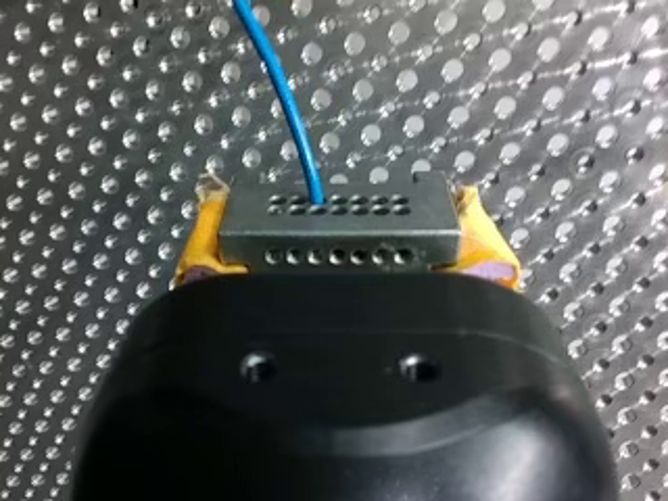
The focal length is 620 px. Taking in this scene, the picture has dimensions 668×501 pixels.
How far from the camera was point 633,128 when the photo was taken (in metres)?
0.27

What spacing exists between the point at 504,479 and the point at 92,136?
301mm

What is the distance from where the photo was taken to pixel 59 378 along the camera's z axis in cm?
37.8

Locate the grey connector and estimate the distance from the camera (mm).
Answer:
(337, 222), 114 mm

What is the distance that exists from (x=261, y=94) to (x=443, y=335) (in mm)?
238

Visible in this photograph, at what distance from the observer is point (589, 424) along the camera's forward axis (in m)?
0.07

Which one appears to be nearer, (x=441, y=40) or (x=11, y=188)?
(x=441, y=40)

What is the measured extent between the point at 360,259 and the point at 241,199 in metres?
0.03

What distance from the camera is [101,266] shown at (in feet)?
1.14

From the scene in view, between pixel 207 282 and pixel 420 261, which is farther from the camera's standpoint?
pixel 420 261

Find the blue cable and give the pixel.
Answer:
[282, 99]

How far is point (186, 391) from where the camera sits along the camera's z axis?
7.1 cm

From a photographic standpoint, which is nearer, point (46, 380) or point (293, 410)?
point (293, 410)

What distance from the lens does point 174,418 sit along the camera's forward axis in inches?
2.73

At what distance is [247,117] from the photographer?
0.993ft

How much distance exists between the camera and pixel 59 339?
368 millimetres

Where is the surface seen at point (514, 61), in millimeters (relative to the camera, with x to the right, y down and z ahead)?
(77, -81, 271)

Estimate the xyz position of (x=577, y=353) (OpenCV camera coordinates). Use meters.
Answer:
(0.120, 0.051, 0.312)
